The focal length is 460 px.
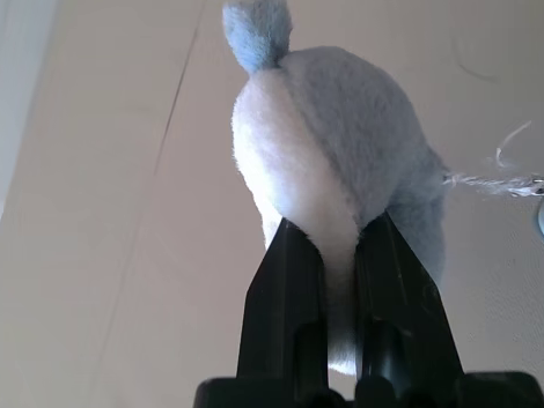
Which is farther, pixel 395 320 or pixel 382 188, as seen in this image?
pixel 382 188

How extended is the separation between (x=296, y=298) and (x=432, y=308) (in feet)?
0.081

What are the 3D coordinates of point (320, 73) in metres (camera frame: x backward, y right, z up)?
(-0.115, 0.012, 0.033)

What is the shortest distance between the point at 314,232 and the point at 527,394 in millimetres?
56

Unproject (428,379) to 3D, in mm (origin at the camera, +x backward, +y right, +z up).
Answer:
(-69, 24, -27)

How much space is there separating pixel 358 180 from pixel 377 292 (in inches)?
1.21

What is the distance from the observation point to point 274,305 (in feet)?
0.279

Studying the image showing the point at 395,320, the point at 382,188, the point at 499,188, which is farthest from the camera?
the point at 499,188

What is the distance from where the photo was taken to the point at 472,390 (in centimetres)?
6.2

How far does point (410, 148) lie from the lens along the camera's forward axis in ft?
0.399

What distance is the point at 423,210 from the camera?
126 mm

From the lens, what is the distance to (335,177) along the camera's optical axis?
0.105 m

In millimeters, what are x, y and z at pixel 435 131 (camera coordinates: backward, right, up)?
(-187, 69, 30)

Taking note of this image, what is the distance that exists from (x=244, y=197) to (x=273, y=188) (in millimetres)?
169

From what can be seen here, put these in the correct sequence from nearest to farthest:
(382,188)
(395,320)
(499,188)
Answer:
(395,320) < (382,188) < (499,188)

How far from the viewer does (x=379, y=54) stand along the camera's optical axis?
0.722ft

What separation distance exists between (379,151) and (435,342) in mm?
54

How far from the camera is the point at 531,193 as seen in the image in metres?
0.153

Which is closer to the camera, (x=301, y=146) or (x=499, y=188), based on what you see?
(x=301, y=146)

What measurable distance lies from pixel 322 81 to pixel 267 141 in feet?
0.071

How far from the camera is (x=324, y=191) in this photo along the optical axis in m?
0.105

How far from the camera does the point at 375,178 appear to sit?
0.365 feet

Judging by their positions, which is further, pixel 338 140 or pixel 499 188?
pixel 499 188
